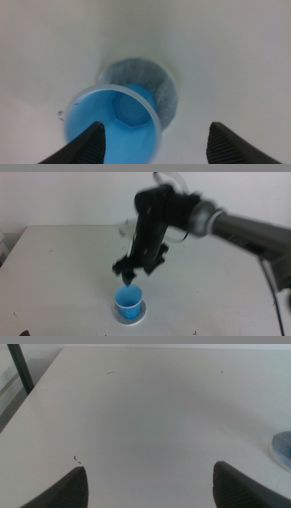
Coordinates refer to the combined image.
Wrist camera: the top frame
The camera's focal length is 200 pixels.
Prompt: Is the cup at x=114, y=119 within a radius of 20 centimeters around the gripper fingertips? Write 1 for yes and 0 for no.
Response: 1

